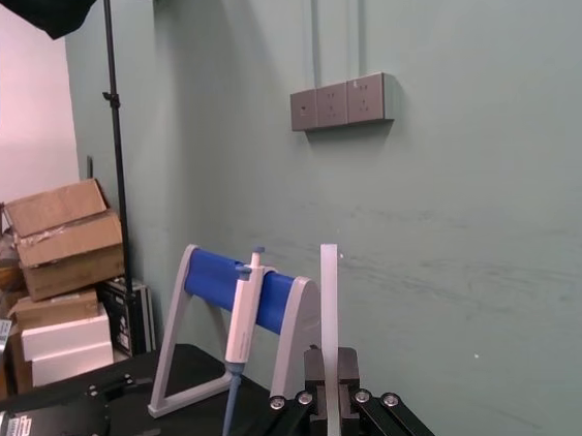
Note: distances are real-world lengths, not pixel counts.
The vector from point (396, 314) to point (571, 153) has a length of four hundred thirty-two millimetres.
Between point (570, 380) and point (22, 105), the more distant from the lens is point (22, 105).
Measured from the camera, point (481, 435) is seven hundred sixteen millimetres away.
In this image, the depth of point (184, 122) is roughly one thousand three hundred ninety-six millimetres.
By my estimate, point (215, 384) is seven hundred thirty-nine millimetres from the camera.
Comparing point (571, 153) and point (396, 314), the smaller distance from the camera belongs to point (571, 153).
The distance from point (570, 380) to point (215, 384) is five hundred seventy-nine millimetres.
